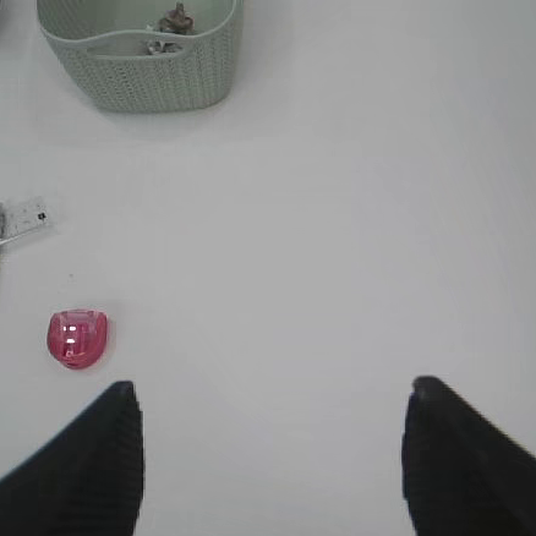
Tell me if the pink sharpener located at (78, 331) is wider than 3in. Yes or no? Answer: No.
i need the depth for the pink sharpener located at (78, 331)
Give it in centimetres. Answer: Around 41.4cm.
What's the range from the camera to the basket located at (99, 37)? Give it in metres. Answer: Around 0.419m.
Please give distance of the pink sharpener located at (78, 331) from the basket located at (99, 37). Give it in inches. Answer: Around 8.0in.
